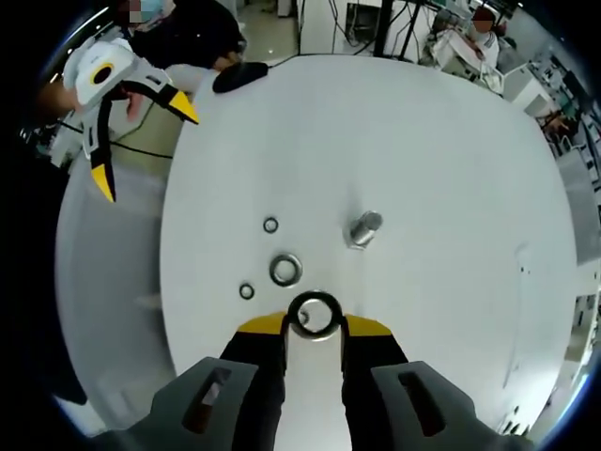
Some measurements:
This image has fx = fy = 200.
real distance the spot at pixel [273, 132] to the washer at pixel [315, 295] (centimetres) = 23
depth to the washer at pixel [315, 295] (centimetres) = 13
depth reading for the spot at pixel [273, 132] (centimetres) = 25
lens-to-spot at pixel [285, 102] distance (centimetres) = 26
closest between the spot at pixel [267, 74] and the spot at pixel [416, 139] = spot at pixel [416, 139]
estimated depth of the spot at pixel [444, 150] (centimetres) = 24
